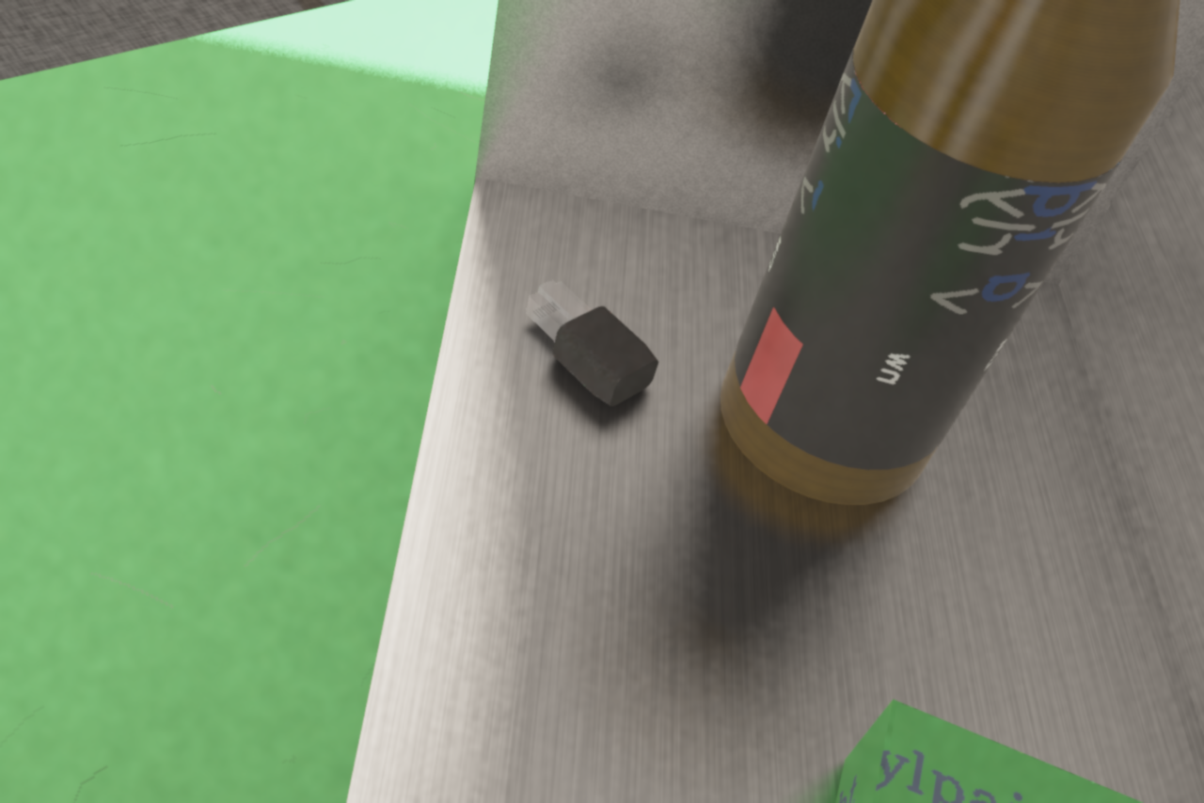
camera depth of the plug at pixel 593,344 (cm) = 30.1
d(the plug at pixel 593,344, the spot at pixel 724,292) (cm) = 6.1
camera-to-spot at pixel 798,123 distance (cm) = 33.8
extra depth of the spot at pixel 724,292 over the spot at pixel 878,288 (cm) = 9.7
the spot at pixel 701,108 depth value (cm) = 33.6
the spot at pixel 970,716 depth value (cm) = 26.3
